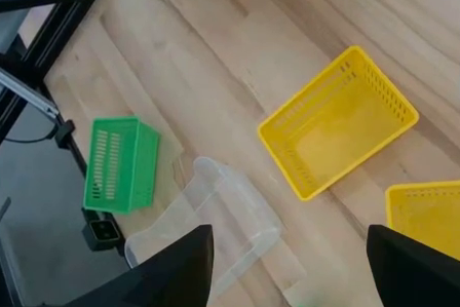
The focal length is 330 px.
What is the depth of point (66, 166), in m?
2.046
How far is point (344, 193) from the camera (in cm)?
41.5
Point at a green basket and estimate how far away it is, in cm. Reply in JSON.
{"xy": [120, 174], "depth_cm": 59.7}
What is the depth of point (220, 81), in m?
0.517
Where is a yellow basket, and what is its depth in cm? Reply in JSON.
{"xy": [349, 114], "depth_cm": 41.9}
